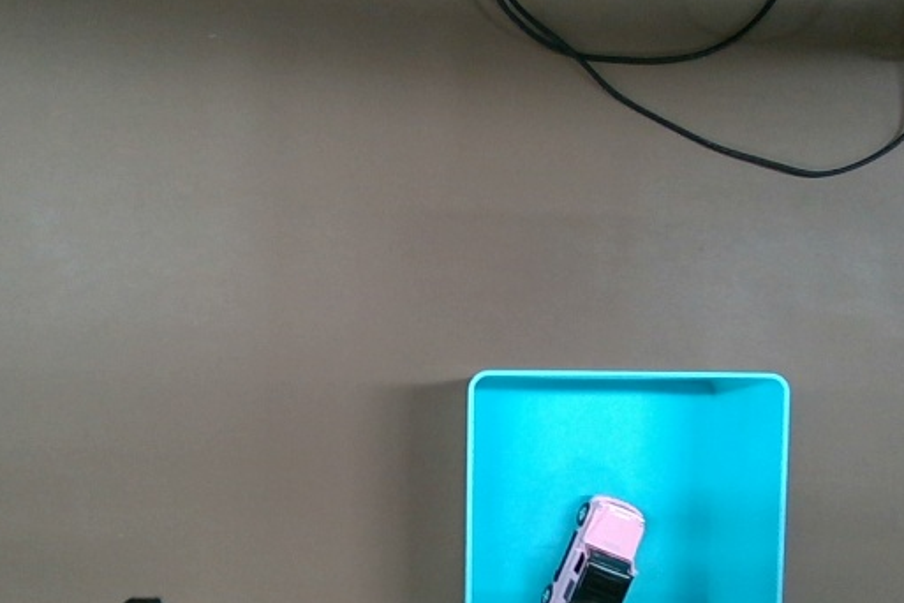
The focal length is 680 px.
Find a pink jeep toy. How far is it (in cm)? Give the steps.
Location: (596, 561)
Endpoints: (563, 557), (629, 586)
Span in the image = √((629 − 563)² + (586 − 557)²) = 72 px
Physical span ≈ 6.0 cm
Depth = focal length × physical span ÷ span in the image = 680 × 6.0 ÷ 72 = 56.7 cm
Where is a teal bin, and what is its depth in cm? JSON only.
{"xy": [711, 508], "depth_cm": 60.6}
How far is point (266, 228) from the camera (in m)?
0.589
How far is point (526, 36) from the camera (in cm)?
58.7
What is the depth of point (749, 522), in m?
0.550
